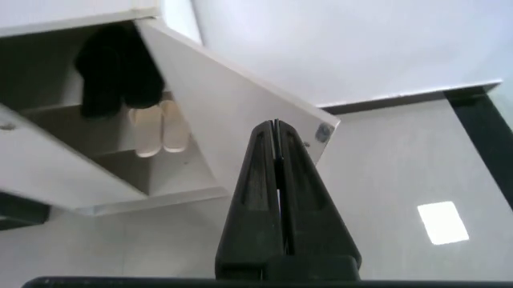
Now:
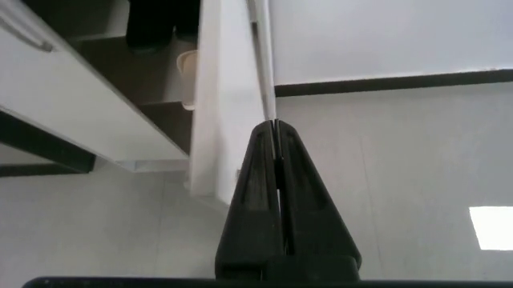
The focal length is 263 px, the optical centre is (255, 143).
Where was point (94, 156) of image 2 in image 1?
[48, 206]
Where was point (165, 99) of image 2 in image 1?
[120, 148]
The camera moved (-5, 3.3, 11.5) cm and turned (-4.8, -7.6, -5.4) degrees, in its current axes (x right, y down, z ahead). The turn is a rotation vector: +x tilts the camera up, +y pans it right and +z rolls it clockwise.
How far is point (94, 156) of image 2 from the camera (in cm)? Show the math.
In image 1: (48, 206)
Lens distortion: small
Corrected for the turn = (48, 206) rotated by (4.8, 7.6, 5.4) degrees = (98, 163)
Disparity in y = 163 - 156 = 7 px, too small to triangulate
Depth by eye: about 104.4 cm
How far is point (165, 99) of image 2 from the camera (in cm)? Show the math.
In image 1: (120, 148)
Lens distortion: small
Corrected for the turn = (120, 148) rotated by (4.8, 7.6, 5.4) degrees = (162, 116)
Disparity in y = 116 - 99 = 17 px
Pixels from centre = 116 - 143 = -27 px
Depth = (focal length * move down - pixels from centre * move ahead) / disparity = (263 * 3.3 - (-27) * 11.5) / 17 = (867.9 - (-310.5)) / 17 = 1178.4 / 17 = 69.3 cm
